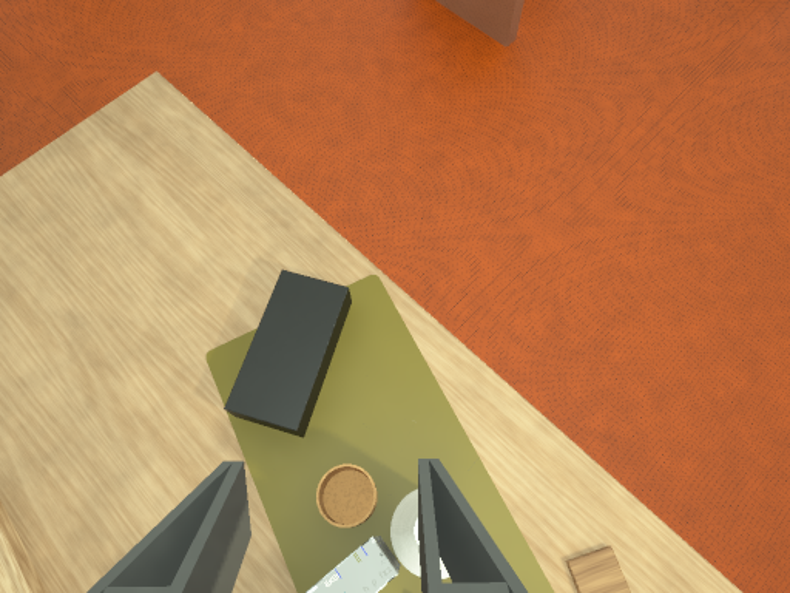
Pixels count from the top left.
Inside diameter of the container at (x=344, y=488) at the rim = 5.1 cm
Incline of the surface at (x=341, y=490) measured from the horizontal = 0°
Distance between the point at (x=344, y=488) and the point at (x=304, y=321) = 17.1 cm
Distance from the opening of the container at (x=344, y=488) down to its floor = 2.9 cm
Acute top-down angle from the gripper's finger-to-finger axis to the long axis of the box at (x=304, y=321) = 73°
